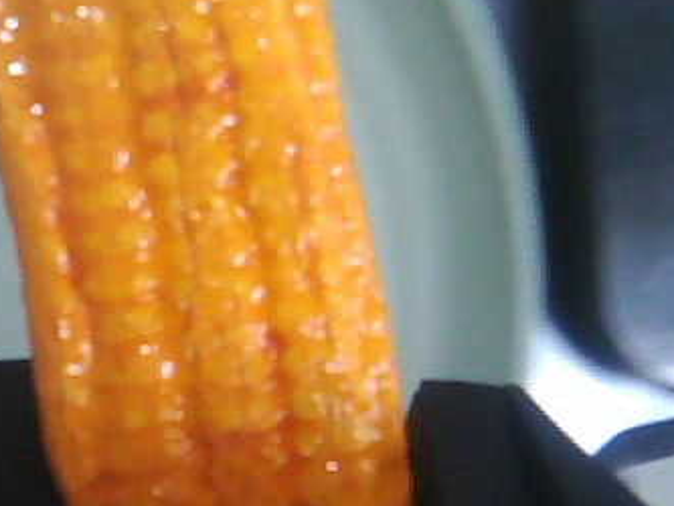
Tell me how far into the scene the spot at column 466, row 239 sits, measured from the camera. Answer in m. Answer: Around 0.172 meters.
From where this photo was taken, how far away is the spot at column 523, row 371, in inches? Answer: I'd estimate 6.8 inches.
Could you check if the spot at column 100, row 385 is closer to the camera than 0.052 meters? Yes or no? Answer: No
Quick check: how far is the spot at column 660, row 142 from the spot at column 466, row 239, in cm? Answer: That's roughly 3.7 centimeters.
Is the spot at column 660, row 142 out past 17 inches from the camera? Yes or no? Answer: No
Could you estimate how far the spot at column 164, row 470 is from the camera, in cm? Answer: Maybe 8.9 centimeters.
